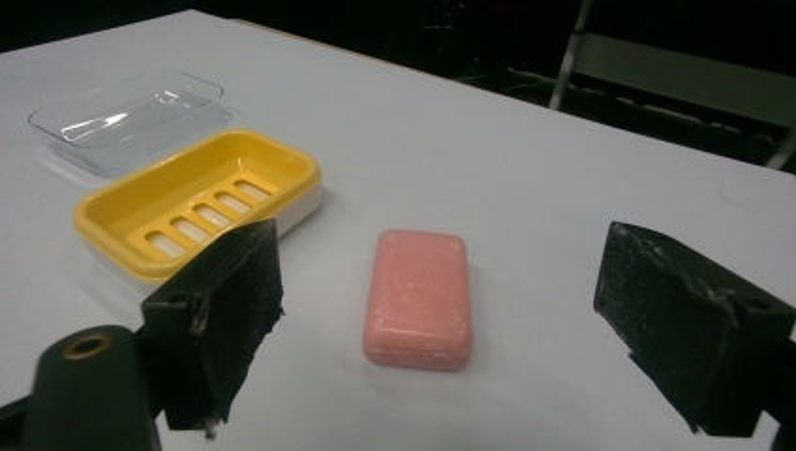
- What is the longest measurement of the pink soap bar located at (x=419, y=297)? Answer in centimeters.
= 7.4
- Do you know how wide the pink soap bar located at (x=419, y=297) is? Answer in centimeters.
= 5.2
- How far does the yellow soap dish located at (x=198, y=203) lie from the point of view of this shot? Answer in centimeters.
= 27.5
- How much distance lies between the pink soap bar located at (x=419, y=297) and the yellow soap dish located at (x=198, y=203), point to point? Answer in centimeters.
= 17.0
